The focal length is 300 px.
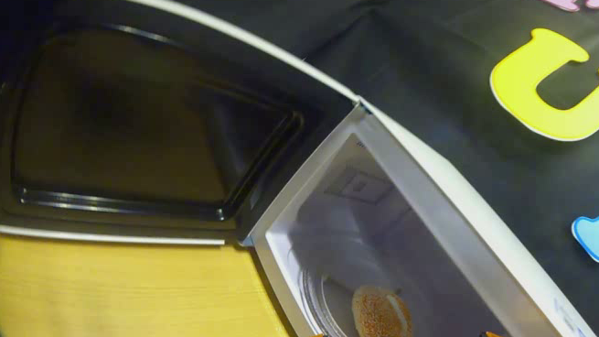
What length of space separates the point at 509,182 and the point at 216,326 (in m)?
0.56

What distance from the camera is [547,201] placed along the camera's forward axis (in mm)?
390

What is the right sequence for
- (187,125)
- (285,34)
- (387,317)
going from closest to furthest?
(187,125) < (387,317) < (285,34)

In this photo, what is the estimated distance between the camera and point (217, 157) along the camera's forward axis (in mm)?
280

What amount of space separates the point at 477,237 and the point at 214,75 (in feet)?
0.75

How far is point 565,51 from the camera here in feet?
1.35

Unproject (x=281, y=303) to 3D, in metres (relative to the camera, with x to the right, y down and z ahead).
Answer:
(-0.031, 0.170, 0.305)

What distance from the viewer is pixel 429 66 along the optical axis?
638 millimetres

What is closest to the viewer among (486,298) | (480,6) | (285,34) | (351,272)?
(486,298)

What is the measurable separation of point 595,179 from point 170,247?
69.7 centimetres

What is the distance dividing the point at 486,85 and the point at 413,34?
0.881ft

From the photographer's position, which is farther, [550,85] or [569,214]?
[550,85]

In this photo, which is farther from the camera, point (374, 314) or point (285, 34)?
point (285, 34)

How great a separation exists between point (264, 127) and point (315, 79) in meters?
0.07

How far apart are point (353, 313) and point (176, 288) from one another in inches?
8.19

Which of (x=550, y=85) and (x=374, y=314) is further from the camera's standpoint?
(x=550, y=85)

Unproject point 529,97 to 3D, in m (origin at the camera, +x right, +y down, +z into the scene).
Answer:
(0.453, -0.198, 0.456)

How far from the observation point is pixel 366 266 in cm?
39.3

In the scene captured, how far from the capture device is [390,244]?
1.486 feet

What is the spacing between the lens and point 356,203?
0.45 metres

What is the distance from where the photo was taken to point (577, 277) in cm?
30.1

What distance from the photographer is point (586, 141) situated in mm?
356

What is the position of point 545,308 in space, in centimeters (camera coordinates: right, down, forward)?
(15.7, 10.3, 11.9)
